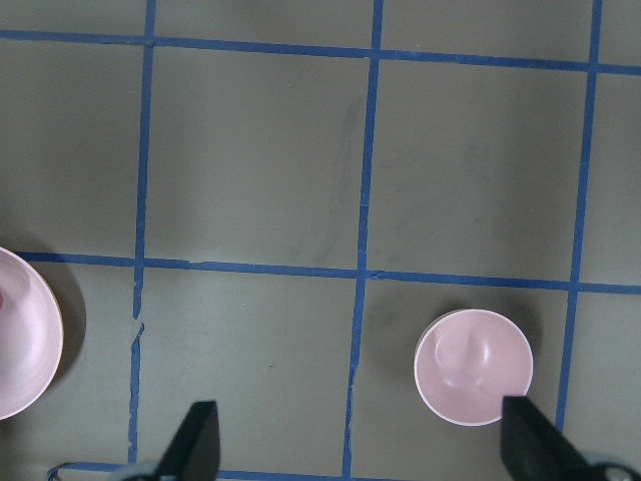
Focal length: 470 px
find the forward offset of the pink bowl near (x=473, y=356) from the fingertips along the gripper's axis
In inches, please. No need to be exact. about 14 in
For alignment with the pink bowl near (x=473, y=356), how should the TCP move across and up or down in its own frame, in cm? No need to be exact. right: 15 cm / down: 11 cm
